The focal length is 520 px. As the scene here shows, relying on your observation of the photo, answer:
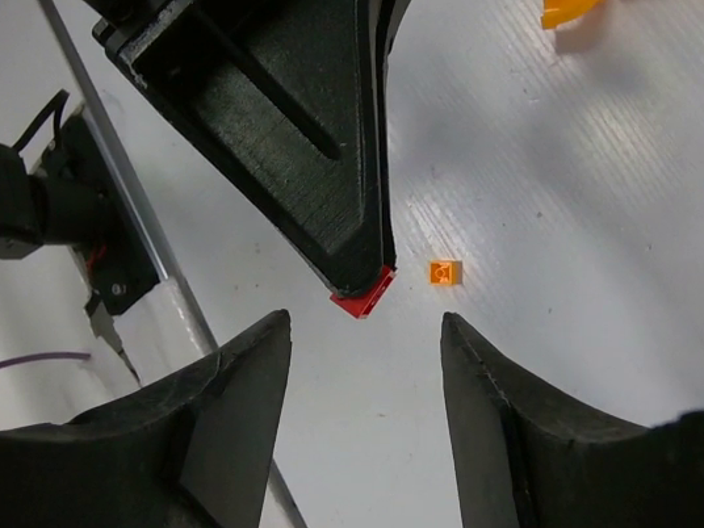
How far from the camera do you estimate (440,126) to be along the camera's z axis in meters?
0.344

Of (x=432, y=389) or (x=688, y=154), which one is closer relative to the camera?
(x=688, y=154)

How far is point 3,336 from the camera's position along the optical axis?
0.625m

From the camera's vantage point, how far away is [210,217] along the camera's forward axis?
451 mm

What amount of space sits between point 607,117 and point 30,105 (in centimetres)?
57.2

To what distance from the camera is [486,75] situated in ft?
1.074

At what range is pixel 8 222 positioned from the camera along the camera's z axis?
1.326 ft

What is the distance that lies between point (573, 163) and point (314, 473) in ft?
0.965

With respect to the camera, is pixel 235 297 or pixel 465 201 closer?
pixel 465 201

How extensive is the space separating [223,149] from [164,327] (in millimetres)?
376

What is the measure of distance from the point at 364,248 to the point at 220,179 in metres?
0.338

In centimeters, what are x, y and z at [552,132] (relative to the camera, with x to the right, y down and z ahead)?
(12.3, -8.1, 30.8)

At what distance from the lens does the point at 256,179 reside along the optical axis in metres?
0.136

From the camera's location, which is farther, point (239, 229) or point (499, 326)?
point (239, 229)

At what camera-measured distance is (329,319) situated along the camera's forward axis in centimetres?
39.3

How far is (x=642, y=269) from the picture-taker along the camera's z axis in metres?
0.285

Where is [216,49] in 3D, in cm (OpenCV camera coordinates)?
(-3.5, -5.5, 13.3)

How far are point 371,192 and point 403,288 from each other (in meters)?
0.233

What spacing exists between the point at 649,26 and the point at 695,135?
0.223ft

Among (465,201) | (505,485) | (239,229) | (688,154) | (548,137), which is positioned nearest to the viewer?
(505,485)

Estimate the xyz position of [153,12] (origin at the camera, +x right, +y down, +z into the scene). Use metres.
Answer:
(-0.047, -0.060, 0.125)

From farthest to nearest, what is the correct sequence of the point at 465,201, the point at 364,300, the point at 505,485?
the point at 465,201, the point at 364,300, the point at 505,485

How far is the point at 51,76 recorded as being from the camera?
1.794 ft
